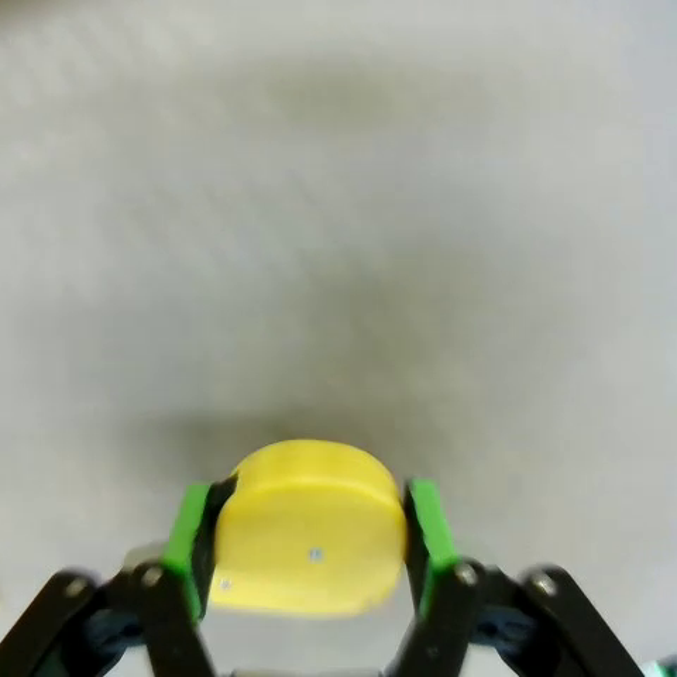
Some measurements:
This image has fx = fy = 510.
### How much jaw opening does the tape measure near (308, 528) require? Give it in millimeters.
50 mm

